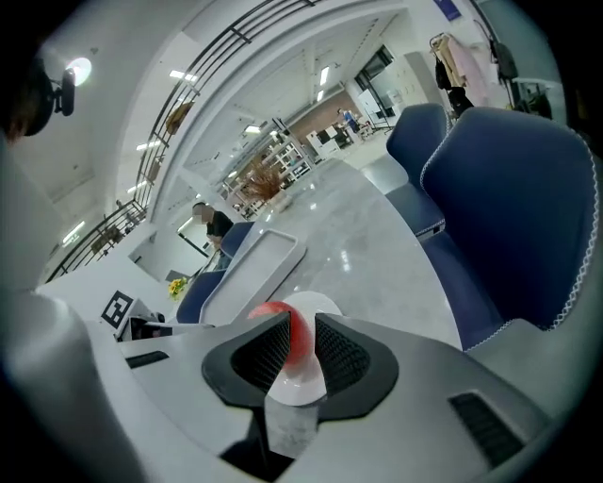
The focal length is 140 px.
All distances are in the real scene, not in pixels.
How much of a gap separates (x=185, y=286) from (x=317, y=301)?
4.378 feet

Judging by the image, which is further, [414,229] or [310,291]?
[414,229]

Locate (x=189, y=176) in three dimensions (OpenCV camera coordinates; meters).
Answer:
(-2.380, -1.448, 2.377)

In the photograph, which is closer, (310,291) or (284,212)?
(310,291)

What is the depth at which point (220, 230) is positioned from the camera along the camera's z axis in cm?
158.2

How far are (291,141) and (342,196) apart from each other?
234.8 centimetres

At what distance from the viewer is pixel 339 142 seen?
164.08 inches

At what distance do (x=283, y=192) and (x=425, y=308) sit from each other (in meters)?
0.629

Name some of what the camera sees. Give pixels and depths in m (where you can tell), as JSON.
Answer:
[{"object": "apple", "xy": [268, 309]}, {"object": "plate", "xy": [318, 306], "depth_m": 0.186}]

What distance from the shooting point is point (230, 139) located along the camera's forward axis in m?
3.292

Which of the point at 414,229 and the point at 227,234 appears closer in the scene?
the point at 414,229

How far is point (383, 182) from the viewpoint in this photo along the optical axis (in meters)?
1.846

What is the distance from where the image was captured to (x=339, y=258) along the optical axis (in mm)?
228

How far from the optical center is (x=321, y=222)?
0.345 metres

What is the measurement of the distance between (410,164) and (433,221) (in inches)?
10.91

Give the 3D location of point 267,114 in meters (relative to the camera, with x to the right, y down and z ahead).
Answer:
(-1.071, -3.977, 3.364)

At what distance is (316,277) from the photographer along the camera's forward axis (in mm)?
232

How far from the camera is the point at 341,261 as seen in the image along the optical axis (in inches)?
8.64
